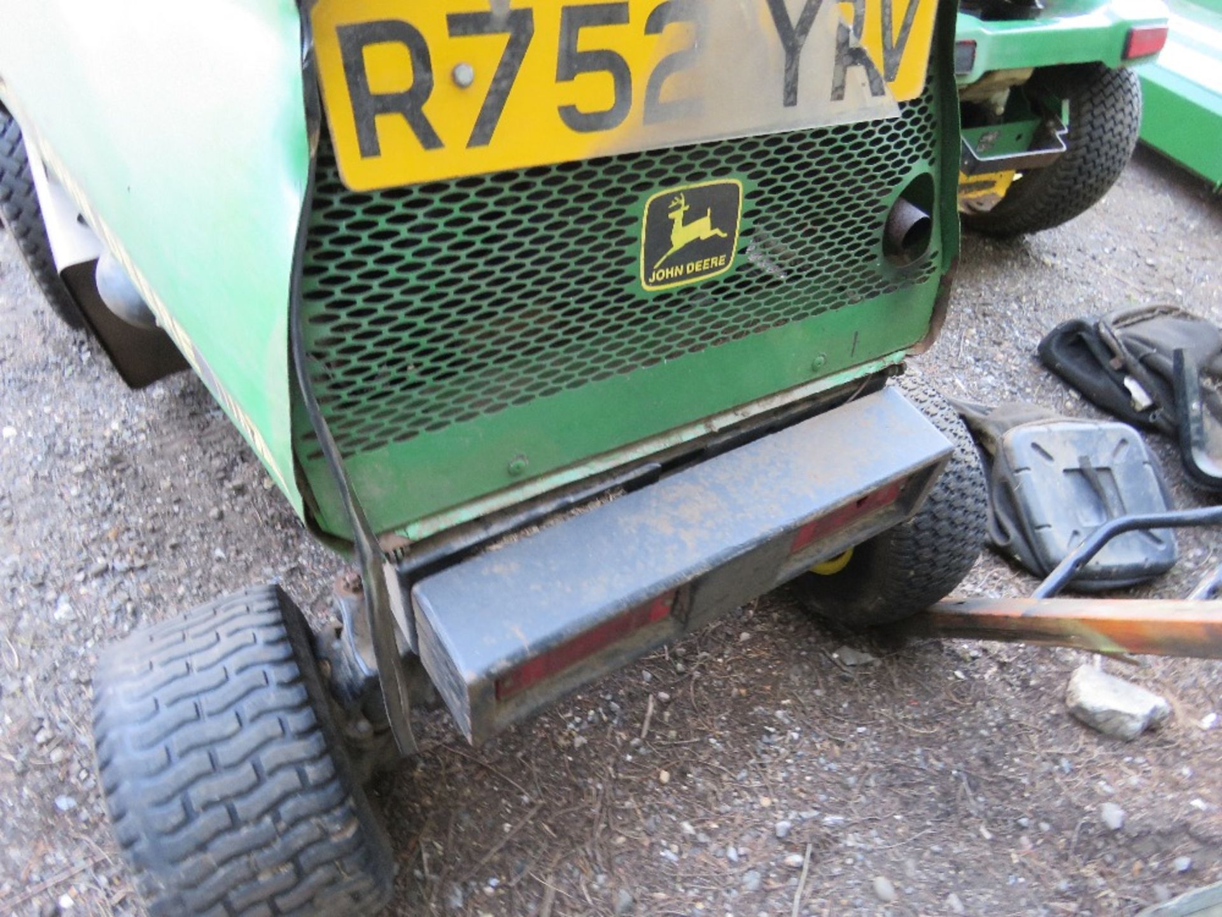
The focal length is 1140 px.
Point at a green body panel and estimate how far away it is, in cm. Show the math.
Location: (582, 308)
Opposite edges: (298, 426), (953, 211)
Size in pixels = √((953 - 298)² + (426 - 211)²) = 689 px
True size ≈ 49.7 cm
Distance from the camera = focal length × true size / size in pixels = 1140 × 49.7 / 689 = 82.2 cm
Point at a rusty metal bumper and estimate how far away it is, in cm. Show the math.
Location: (665, 558)
Opposite edges: (430, 672), (936, 429)
Size in pixels = √((936 - 430)² + (672 - 429)²) = 561 px
True size ≈ 43.3 cm
Distance from the camera = focal length × true size / size in pixels = 1140 × 43.3 / 561 = 88.0 cm
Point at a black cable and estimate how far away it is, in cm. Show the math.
Location: (331, 450)
Opposite edges: (307, 4), (398, 749)
Size in pixels = √((398 - 307)² + (749 - 4)²) = 751 px
True size ≈ 51.8 cm
Distance from the camera = focal length × true size / size in pixels = 1140 × 51.8 / 751 = 78.6 cm
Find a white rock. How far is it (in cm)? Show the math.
Location: (1114, 703)
Opposite edges: (1069, 688), (1162, 720)
Size in pixels = √((1162 - 1069)² + (720 - 688)²) = 98 px
True size ≈ 10.7 cm
Distance from the camera = focal length × true size / size in pixels = 1140 × 10.7 / 98 = 124.5 cm
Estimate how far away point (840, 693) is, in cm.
126.1
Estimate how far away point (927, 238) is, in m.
0.940
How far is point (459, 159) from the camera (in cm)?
69.7
